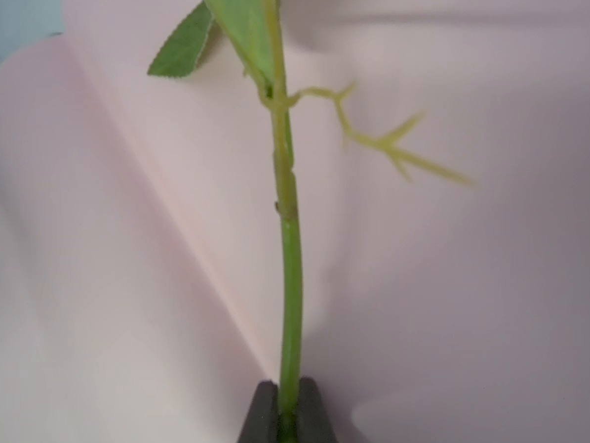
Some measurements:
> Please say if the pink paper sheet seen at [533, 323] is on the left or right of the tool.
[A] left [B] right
B
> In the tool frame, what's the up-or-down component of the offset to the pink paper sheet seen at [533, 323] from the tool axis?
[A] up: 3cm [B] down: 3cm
A
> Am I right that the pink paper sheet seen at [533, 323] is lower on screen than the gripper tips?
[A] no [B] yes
A
